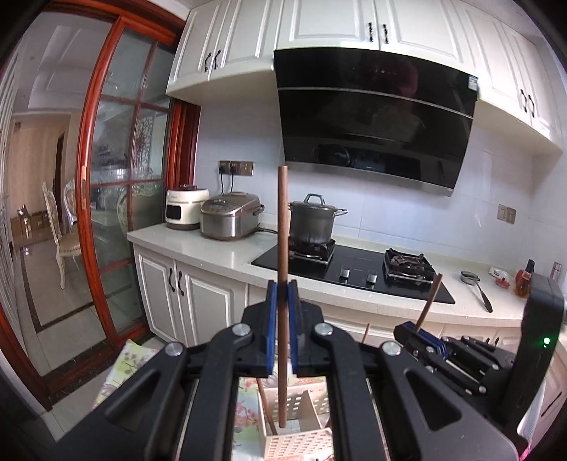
In this image, the depth of the spot at pixel column 414, row 189 is roughly 100.8 centimetres.
The camera's distance to the spot at pixel column 469, row 258 comes out to 94.6 centimetres.
A string stretched from the spot at pixel column 320, row 96 to the spot at pixel column 347, row 244 would measure 76.0 centimetres.
Seen from the camera, the spot at pixel column 347, row 244 lies at a depth of 114.4 centimetres.
The straight-line distance between the spot at pixel column 192, row 272 and the spot at pixel column 414, row 189 is 117.8 centimetres.
Along the camera's viewing axis, the spot at pixel column 320, row 96 is 81.3 centimetres out.
distance from the spot at pixel column 469, row 258 to the spot at pixel column 342, row 177 is roughly 93.4 centimetres
The estimated depth of the spot at pixel column 192, row 272 from the camera is 87.7 centimetres.
